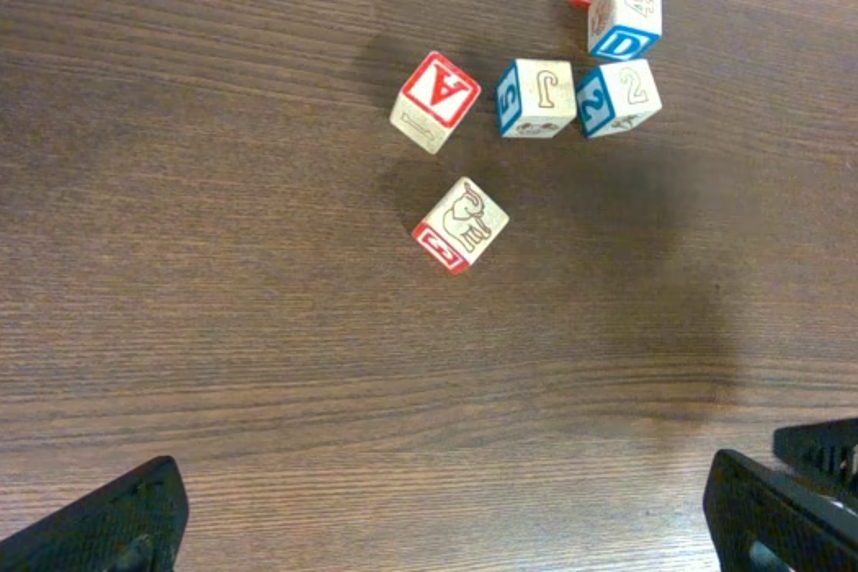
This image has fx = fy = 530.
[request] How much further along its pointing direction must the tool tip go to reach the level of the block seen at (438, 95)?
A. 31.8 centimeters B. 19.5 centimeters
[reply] B
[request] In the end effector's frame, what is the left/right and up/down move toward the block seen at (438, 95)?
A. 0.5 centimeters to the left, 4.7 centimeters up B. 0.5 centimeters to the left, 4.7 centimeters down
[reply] A
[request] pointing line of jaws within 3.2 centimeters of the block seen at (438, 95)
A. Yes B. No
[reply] B
